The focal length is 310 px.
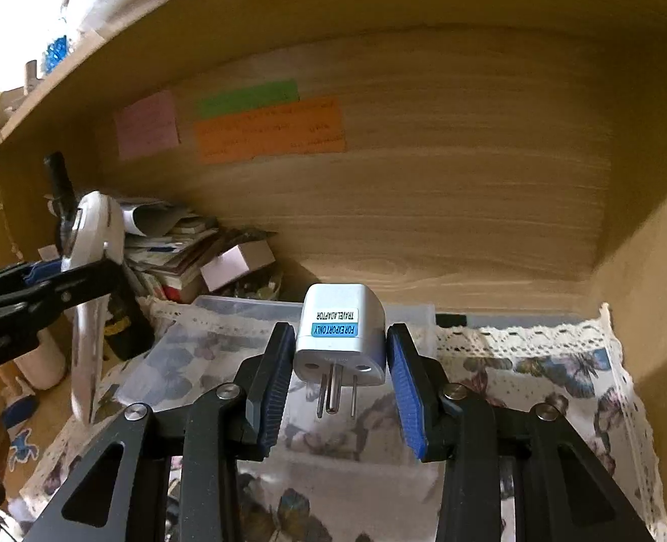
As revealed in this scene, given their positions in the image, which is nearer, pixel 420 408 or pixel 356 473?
pixel 420 408

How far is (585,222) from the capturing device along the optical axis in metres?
0.28

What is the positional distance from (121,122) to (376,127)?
1.325ft

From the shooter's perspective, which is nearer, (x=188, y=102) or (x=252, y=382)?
(x=252, y=382)

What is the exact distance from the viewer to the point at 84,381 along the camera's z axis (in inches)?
5.26

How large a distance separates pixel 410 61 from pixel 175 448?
34.0 centimetres

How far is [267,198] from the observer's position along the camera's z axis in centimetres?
38.5

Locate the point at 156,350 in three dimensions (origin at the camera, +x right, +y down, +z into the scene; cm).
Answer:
(-23.0, 10.6, 35.0)

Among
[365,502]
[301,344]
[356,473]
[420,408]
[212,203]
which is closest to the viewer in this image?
[420,408]

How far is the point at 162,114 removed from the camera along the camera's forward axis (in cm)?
35.5

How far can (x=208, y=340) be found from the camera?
36.4 cm

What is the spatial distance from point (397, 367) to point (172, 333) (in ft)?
1.19

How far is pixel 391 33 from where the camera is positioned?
0.794ft

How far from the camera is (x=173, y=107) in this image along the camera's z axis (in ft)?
1.14

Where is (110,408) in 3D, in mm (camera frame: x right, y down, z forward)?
(-267, 167, 276)

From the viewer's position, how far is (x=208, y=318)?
14.14 inches

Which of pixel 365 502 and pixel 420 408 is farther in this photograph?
pixel 365 502

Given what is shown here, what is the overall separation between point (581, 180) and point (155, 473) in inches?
15.96

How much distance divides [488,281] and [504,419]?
1.077ft

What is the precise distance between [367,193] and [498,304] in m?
0.22

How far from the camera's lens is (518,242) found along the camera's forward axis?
32.0 centimetres

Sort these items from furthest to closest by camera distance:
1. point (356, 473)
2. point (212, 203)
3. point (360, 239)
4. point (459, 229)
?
point (212, 203)
point (360, 239)
point (459, 229)
point (356, 473)

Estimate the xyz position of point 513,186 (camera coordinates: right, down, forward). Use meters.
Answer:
(0.195, -0.090, 0.290)
